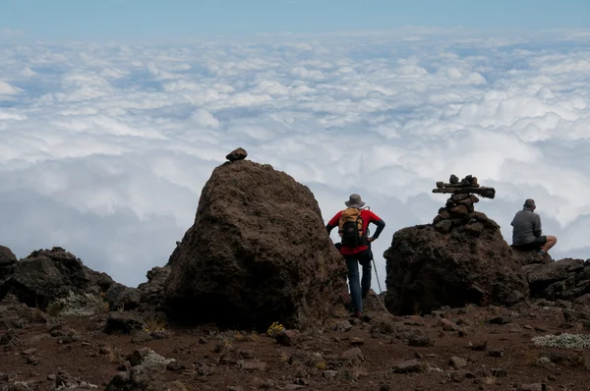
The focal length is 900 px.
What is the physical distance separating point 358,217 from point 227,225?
11.6 feet

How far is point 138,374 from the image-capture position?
9914mm

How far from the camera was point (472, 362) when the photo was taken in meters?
12.1

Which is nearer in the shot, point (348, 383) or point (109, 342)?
point (348, 383)

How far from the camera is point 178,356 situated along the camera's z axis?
1262 cm

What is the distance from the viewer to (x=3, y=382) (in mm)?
11148

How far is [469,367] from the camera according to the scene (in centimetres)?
1178

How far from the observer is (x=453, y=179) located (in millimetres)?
20625

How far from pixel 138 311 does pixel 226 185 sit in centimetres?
292

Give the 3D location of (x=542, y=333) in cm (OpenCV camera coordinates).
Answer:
(387, 216, 1414)

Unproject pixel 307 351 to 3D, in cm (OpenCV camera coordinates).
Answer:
(17, 219, 1270)

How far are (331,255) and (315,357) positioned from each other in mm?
3731

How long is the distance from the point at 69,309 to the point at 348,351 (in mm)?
6505

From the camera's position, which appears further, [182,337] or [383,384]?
[182,337]

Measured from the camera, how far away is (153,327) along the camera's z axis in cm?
1430

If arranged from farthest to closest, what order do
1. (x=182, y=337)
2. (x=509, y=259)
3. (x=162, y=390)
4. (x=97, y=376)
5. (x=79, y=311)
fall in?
(x=509, y=259) > (x=79, y=311) > (x=182, y=337) > (x=97, y=376) > (x=162, y=390)

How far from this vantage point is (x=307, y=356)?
12211 millimetres

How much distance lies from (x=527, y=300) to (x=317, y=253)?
21.8 ft

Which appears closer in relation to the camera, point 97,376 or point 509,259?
point 97,376

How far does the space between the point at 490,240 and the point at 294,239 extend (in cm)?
706

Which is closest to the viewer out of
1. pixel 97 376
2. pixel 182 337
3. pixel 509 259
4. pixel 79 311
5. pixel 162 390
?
pixel 162 390

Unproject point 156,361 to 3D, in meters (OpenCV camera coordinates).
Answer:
(-1.86, 2.23, 12.17)

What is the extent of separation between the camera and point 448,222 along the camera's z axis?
20156 millimetres
